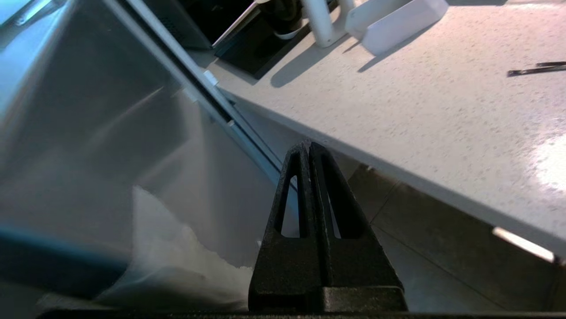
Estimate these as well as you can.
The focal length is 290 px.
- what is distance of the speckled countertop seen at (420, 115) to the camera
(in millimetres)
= 398
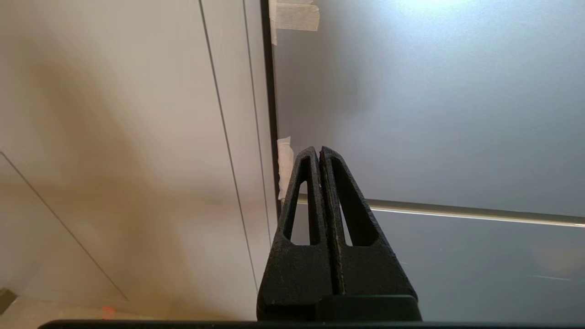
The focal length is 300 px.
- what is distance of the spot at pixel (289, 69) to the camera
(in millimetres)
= 269
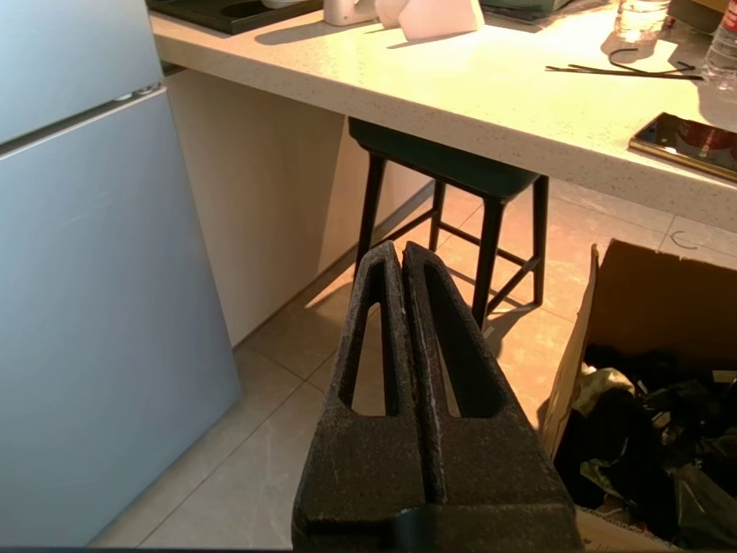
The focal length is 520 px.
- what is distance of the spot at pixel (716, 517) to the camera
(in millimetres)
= 950
